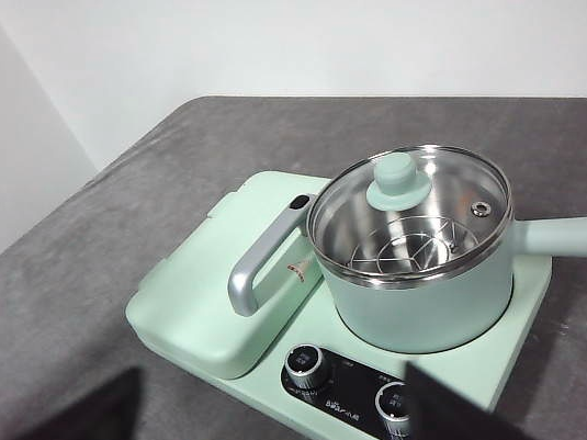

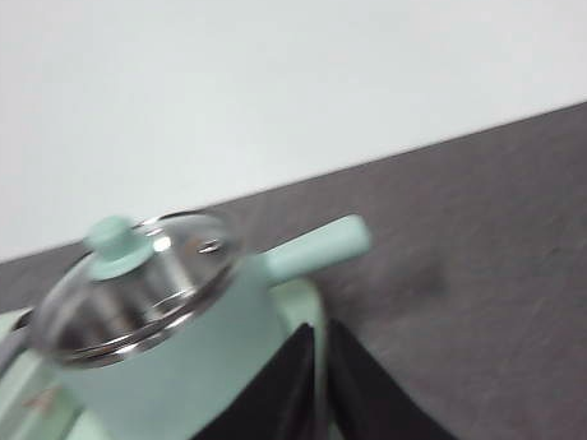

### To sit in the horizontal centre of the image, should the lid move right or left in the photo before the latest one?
left

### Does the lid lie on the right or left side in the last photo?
left

